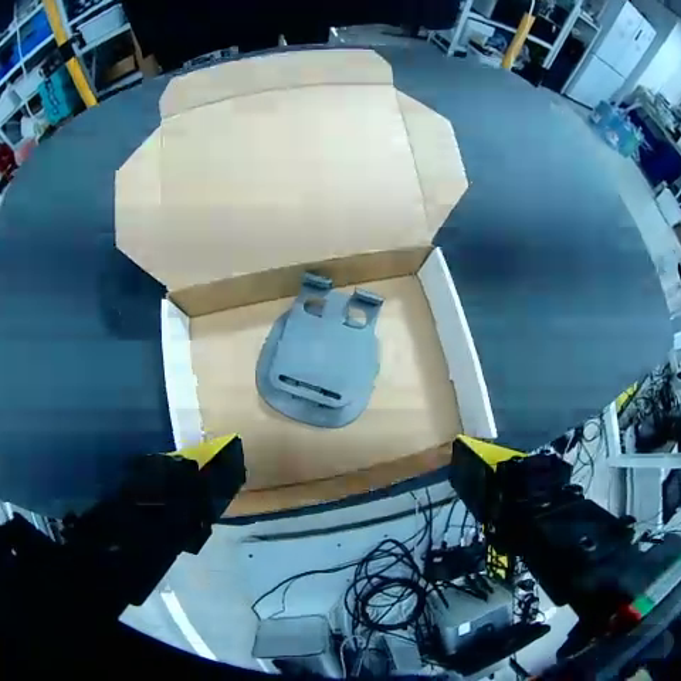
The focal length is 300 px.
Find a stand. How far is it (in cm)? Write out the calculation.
Position in the image: (318, 369)
Edge pixels: (300, 422), (340, 292)
Size in pixels = √((340 - 300)² + (422 - 292)²) = 136 px
Actual size ≈ 9.3 cm
Distance = focal length · actual size / size in pixels = 300 · 9.3 / 136 = 20.5 cm
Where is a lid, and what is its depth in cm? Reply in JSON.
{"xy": [291, 172], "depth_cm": 18.8}
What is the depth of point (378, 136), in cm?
18.9
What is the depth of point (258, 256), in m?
0.19
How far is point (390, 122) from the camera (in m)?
0.19
